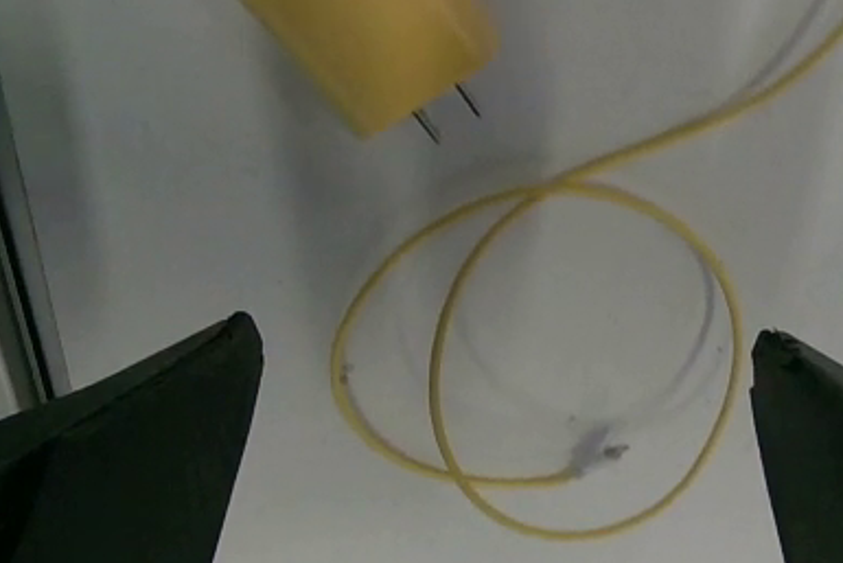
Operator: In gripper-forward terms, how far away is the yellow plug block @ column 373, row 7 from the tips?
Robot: 7.3 centimeters.
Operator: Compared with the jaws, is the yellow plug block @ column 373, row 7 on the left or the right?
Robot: Left.
